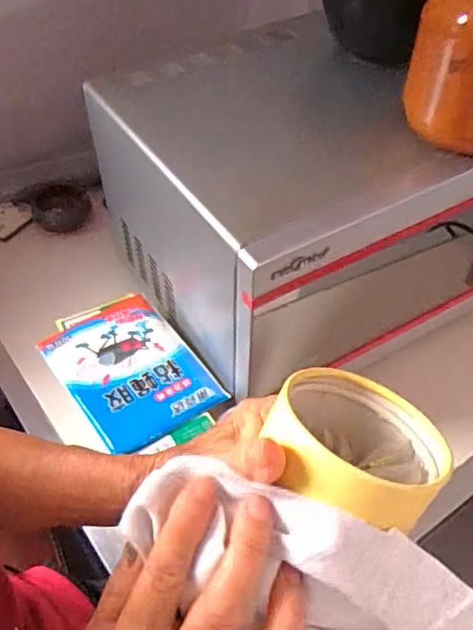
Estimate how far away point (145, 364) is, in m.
0.674
